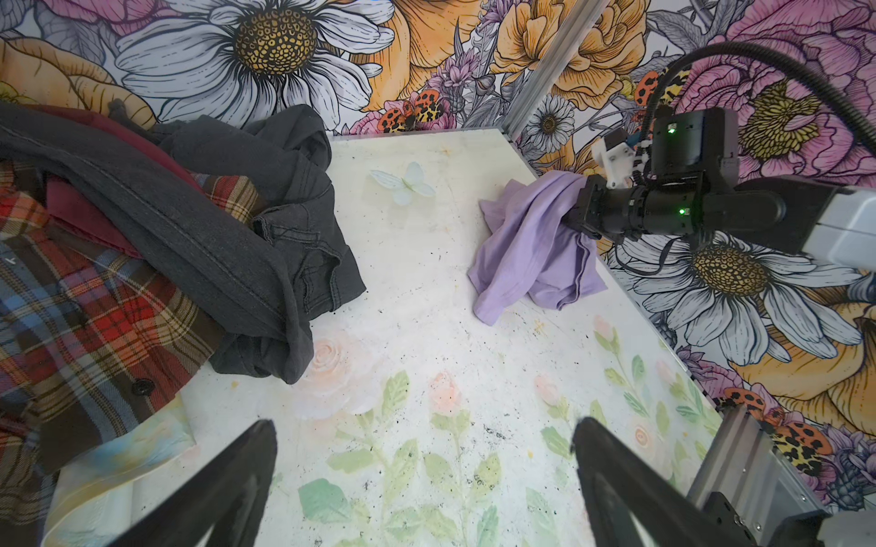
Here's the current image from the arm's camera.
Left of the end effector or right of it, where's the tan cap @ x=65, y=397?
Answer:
no tan cap in this image
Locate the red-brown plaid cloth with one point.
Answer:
x=96, y=322
